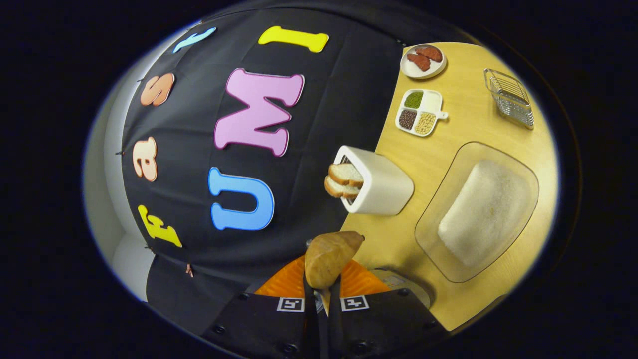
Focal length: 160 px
distance camera point (434, 267)
[centimetres]
25.8

Check: point (256, 207) nearer than 200 cm to camera?
yes

What is the true 3D distance from point (434, 227) to point (379, 268)? [centimetres]
25.4

Would you say point (379, 268) or point (434, 227) is farther from the camera?
point (379, 268)

